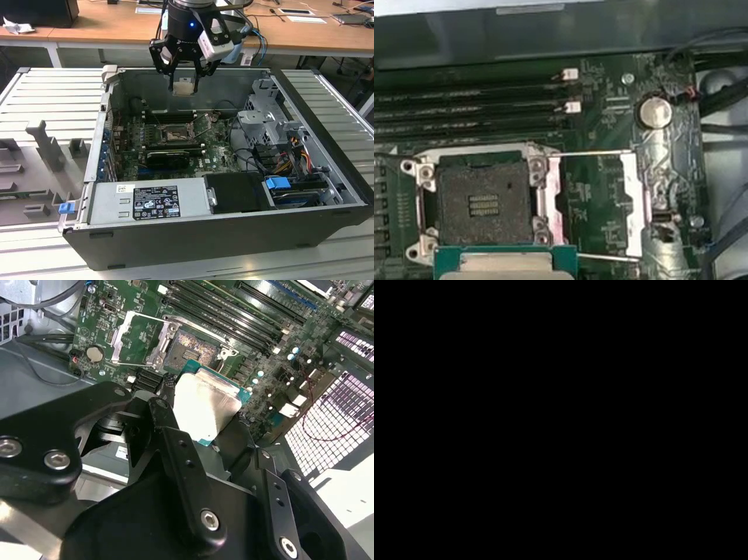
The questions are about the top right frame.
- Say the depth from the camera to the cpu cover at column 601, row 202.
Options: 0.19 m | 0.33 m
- 0.33 m
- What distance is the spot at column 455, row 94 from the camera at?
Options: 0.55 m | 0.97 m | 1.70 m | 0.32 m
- 0.32 m
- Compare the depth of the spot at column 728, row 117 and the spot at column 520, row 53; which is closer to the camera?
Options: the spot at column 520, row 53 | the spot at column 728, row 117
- the spot at column 520, row 53
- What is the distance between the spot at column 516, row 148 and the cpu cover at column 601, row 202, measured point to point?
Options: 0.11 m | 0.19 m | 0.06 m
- 0.06 m
